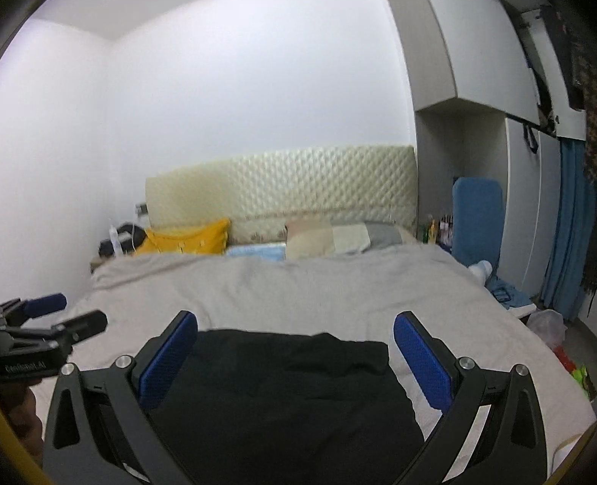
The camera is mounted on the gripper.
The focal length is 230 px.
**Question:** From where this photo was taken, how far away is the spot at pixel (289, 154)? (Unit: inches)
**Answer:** 49 in from the camera.

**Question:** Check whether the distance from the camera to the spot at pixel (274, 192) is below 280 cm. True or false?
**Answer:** true

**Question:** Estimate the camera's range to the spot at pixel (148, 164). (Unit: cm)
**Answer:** The spot at pixel (148, 164) sits about 136 cm away.

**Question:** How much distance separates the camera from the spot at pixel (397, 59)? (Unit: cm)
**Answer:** Somewhere near 106 cm.

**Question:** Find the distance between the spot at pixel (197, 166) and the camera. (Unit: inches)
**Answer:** Its depth is about 51 in.

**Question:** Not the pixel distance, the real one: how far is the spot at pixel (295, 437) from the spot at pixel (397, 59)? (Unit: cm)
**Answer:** 177 cm

